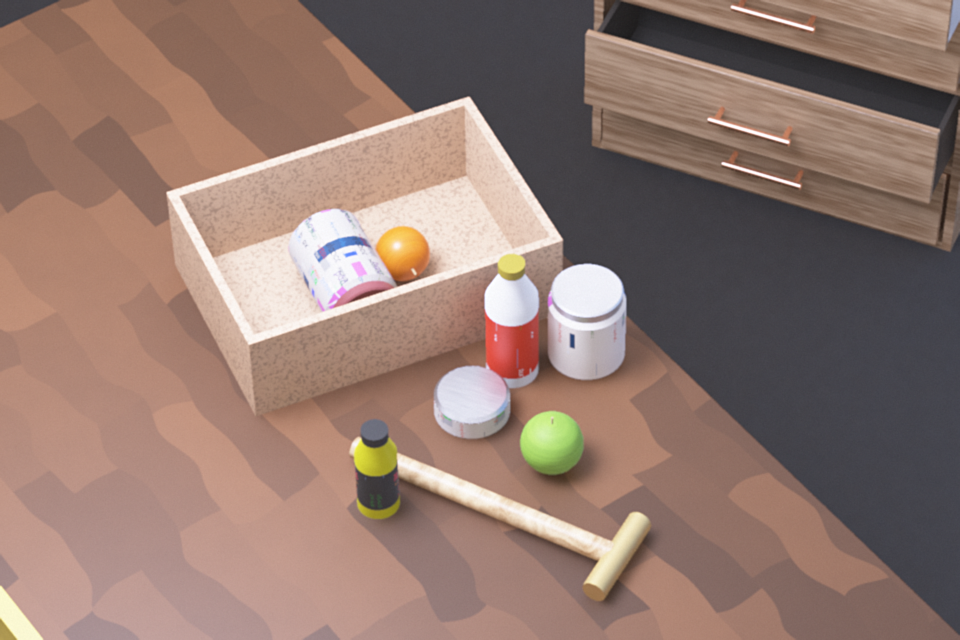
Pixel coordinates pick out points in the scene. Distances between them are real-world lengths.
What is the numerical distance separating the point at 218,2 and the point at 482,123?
1.653ft

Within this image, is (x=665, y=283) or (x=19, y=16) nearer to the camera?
(x=665, y=283)

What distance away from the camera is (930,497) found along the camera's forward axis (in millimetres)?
4515

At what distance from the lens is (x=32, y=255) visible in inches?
147.64

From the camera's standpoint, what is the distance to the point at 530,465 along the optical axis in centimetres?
349.3

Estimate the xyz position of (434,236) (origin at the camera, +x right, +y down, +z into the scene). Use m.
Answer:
(-0.054, -0.099, 3.758)

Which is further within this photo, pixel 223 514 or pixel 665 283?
pixel 665 283

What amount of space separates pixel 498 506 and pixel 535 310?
0.756 feet

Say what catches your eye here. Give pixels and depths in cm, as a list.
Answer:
- jar [586,322]: 353.2 cm

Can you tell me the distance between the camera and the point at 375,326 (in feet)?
11.66

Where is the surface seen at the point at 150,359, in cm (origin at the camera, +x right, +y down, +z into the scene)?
(-37.7, 4.5, 363.5)

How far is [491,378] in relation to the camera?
3.56 metres

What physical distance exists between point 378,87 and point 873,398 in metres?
1.07

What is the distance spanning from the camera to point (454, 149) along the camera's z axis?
3786 millimetres

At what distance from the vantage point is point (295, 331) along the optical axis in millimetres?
3503

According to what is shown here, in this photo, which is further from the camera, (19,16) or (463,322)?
(19,16)

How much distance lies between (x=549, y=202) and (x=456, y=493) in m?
1.51

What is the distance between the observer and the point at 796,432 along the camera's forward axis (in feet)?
15.10
